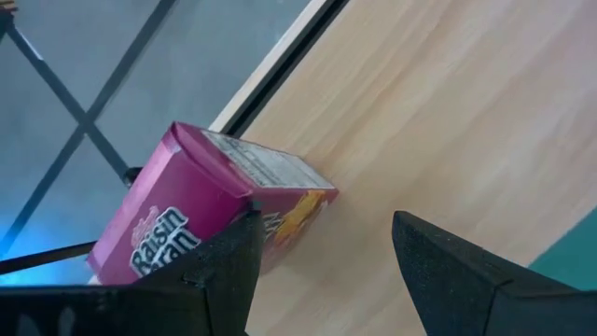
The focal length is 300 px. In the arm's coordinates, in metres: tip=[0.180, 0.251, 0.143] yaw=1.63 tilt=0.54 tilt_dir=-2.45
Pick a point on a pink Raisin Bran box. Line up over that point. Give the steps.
Pink Raisin Bran box: pixel (177, 220)
Spot straight below the gripper: (367, 210)
Offset right in the image ≈ -0.046 m
Offset up in the image ≈ 0.002 m
Image right, in the arm's axes = (cos(yaw), sin(yaw)) = (cos(1.63), sin(1.63)) = (-0.059, 0.998)
Image up, in the arm's axes = (-sin(yaw), cos(yaw)) = (-0.998, -0.059)
Move = offset right × image right + offset up × image up = -0.046 × (-0.059, 0.998) + 0.002 × (-0.998, -0.059) = (0.001, -0.046) m
Goal = tip + move = (0.180, 0.251) + (0.001, -0.046) = (0.181, 0.205) m
Distance to move = √(0.001² + (-0.046)²) = 0.046 m
Already lined up (within 0.02 m)? 0.046 ≥ 0.02, so no
